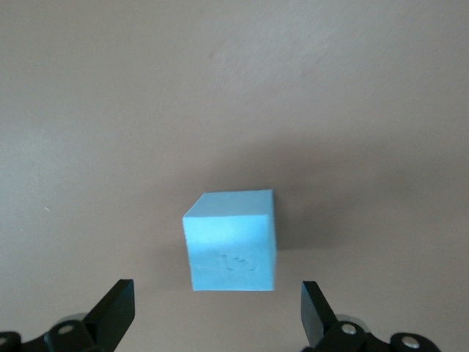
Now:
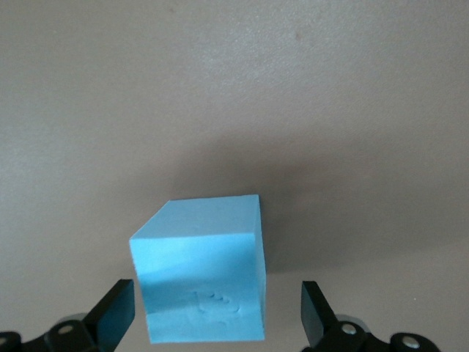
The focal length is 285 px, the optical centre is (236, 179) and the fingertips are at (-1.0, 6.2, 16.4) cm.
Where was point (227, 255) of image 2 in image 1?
[249, 230]
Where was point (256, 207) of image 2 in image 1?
[271, 198]
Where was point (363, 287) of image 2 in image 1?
[355, 265]
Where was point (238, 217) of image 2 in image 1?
[256, 204]
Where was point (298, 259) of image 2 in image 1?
[303, 239]
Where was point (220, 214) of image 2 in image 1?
[244, 202]
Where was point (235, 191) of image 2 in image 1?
[254, 187]
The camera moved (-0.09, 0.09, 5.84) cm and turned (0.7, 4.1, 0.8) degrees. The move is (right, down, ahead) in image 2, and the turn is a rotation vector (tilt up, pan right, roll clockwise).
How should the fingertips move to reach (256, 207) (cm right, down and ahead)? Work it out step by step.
Match in image 1: (271, 198)
Lens distortion: small
Corrected for the turn = (271, 198) rotated by (-0.7, -4.1, -0.8) degrees = (251, 201)
Parallax in y = 201 - 207 = -6 px, too small to triangulate
Depth by eye ≈ 16.0 cm
Right of the camera = (x - centre x) × depth / focal length = (256 - 236) × 16.0 / 285 = 1.1 cm
Down from the camera = (y - centre y) × depth / focal length = (207 - 179) × 16.0 / 285 = 1.6 cm
From the fingertips = (right, down, depth) - fingertips = (1.1, 1.6, 16.0) - (-1.0, 6.2, 16.4) = (2.1, -4.6, -0.4) cm
Would the fingertips close on that exact spot? no
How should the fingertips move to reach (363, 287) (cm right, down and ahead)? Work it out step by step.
Match in image 1: (355, 265)
Lens distortion: small
Corrected for the turn = (355, 265) rotated by (-0.7, -4.1, -0.8) degrees = (333, 265)
Parallax in x = 333 - 363 = -30 px
Pixels from centre = 333 - 236 = 97 px
Depth = (focal length × move right - pixels from centre × move ahead) / parallax = (285 × (-0.09) - 97 × 5.84) / (-30) = (-25.65 - 566.48) / (-30) = -592.13 / (-30) = 19.7 cm
Right of the camera ≈ 8.9 cm
Down from the camera ≈ 7.6 cm
From the fingertips = (right, down, depth) - fingertips = (8.9, 7.6, 19.7) - (-1.0, 6.2, 16.4) = (9.9, 1.4, 3.3) cm
Would the fingertips close on that exact spot? no
